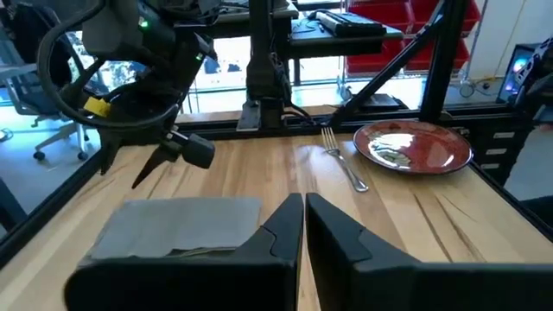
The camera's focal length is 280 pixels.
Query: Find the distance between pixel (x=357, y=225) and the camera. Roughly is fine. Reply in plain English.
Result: I'd say 77 mm.
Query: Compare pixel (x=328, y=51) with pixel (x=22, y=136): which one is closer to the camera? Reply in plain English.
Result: Pixel (x=328, y=51).
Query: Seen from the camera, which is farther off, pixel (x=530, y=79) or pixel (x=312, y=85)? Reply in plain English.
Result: pixel (x=312, y=85)
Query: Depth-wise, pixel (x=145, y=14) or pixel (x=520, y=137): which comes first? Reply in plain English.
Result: Pixel (x=145, y=14) is closest.
